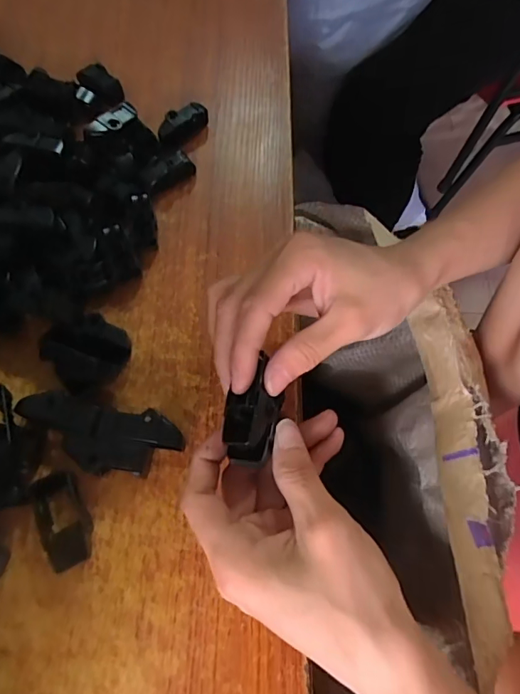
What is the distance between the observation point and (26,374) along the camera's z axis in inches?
11.56

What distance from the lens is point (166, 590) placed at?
25.5 centimetres

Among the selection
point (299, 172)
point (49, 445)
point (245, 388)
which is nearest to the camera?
point (245, 388)

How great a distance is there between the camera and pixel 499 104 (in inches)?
31.69

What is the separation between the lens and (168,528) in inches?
10.48

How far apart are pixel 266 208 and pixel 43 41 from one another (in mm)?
281

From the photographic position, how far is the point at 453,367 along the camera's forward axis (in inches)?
11.64

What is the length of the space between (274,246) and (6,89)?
0.247 meters

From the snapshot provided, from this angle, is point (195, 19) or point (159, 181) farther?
point (195, 19)

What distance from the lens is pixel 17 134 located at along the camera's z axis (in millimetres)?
319

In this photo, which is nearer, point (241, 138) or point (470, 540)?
point (470, 540)

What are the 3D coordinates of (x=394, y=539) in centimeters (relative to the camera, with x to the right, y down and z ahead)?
(12.8, 18.2, 45.6)

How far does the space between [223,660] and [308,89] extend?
0.602 m

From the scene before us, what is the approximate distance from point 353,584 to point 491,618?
105 millimetres

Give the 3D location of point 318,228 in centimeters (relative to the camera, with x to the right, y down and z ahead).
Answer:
(5.2, -11.0, 40.8)

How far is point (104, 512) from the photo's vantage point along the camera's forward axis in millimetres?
268

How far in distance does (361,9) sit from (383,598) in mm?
605

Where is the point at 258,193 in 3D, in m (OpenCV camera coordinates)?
(-0.002, -0.123, 0.353)

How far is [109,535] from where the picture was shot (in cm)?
26.4

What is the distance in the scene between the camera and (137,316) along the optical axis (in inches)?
12.25

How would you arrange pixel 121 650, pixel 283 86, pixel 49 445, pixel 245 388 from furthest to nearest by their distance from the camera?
1. pixel 283 86
2. pixel 49 445
3. pixel 121 650
4. pixel 245 388

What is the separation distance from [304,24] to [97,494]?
0.570 meters

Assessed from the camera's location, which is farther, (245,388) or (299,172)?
(299,172)
